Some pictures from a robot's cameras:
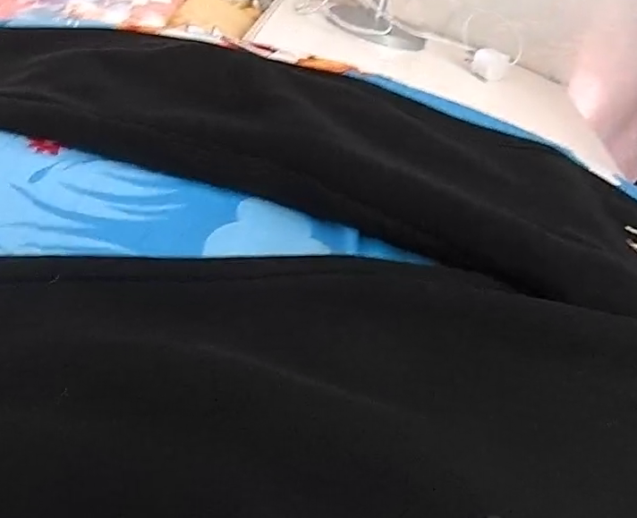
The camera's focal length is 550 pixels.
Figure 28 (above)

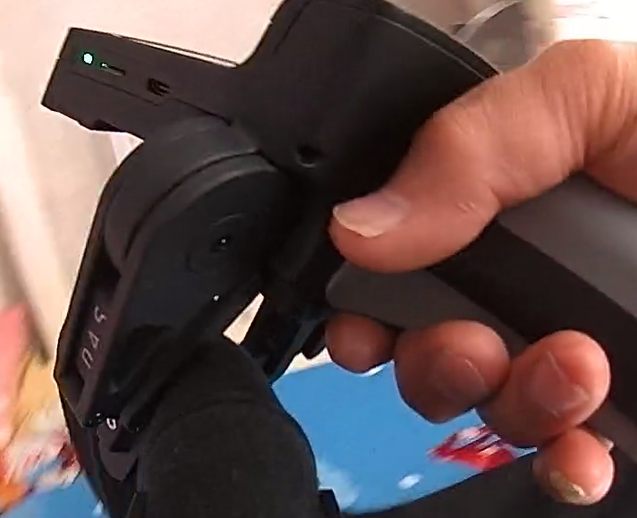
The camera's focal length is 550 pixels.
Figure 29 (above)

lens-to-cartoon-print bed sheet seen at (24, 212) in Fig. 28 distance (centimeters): 26.1
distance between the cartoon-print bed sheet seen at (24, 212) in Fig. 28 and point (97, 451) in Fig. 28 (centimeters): 15.6
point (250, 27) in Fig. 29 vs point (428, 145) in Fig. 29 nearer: point (428, 145) in Fig. 29
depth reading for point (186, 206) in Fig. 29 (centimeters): 10.5
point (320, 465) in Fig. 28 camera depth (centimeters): 17.9
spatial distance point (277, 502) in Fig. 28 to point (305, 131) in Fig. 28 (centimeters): 20.8
